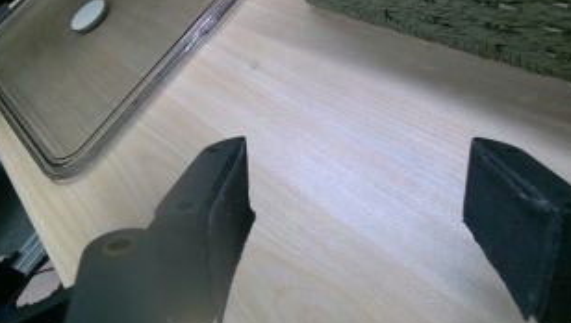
What is the direct line distance between the spot at column 134, row 268 and the spot at column 399, row 158? Answer in m. No need to be exact.
0.12m
What is the direct line distance between the spot at column 427, row 26 and the spot at column 279, row 38? Answer in m. No need to be exact.
0.09m
What is the direct line distance between the spot at column 291, row 73 and the spot at column 56, row 316? Answer in m. No need to be exact.
0.16m
the spot at column 291, row 73 further than 0.44m from cam
Return a boolean.
false
Checking: how far is the spot at column 399, row 158 from my camera right now? Answer in m. No need to be exact.
0.16m
